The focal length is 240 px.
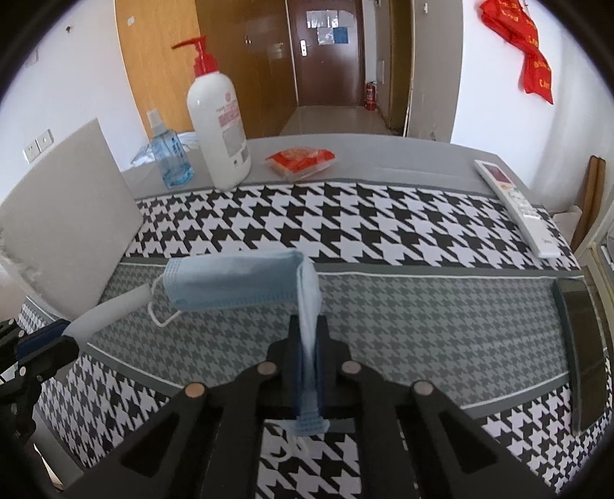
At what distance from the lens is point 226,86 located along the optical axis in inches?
7.68

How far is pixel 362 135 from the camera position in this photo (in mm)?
353

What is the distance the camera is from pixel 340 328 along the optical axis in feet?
0.498

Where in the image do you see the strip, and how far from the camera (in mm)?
(111,311), 109 mm

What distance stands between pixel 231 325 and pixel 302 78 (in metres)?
3.749

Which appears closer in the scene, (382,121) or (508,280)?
(508,280)

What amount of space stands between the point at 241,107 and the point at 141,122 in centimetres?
71.9

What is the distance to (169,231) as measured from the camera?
0.238 m

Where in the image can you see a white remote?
[515, 207]

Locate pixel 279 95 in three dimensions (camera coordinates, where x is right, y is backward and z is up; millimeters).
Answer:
(-311, -2174, 1878)

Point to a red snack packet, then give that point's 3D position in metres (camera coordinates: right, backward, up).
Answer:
(301, 161), at (-0.007, -0.256, 0.115)

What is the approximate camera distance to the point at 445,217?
0.213 meters

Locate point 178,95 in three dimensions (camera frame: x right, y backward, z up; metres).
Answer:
(-0.750, -0.961, 0.966)

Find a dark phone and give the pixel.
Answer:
(580, 345)

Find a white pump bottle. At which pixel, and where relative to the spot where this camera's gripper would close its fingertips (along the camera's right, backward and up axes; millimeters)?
(218, 127), offset (-97, -83, 181)

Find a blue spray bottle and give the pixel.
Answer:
(170, 153)

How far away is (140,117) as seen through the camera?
3.408 feet

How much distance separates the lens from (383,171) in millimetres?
274

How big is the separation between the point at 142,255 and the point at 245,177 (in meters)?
0.164

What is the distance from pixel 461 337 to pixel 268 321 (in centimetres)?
14.0

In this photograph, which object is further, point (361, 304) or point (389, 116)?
point (389, 116)

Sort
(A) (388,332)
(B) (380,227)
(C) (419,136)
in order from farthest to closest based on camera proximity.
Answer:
(C) (419,136), (B) (380,227), (A) (388,332)

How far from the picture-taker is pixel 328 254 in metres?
0.194
